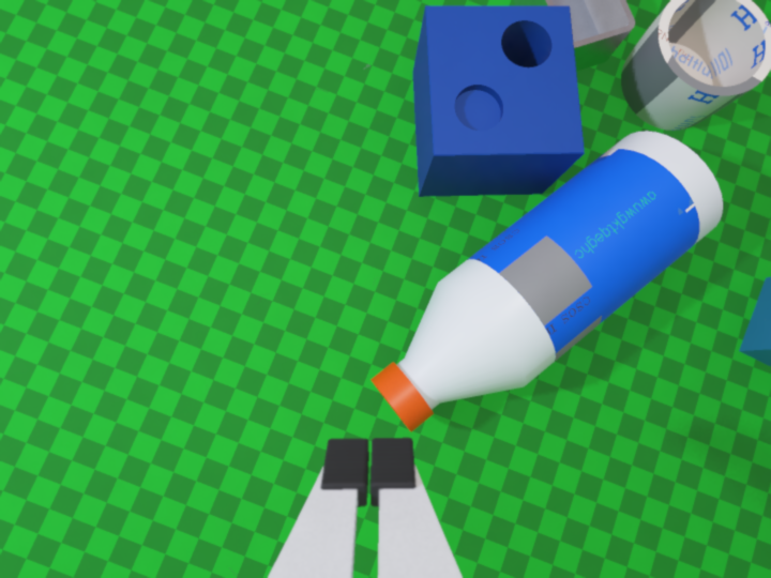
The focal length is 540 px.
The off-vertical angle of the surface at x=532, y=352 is 54 degrees.
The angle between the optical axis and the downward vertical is 9 degrees.
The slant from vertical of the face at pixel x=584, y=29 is 90 degrees.
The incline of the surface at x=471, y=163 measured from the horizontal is 90 degrees.
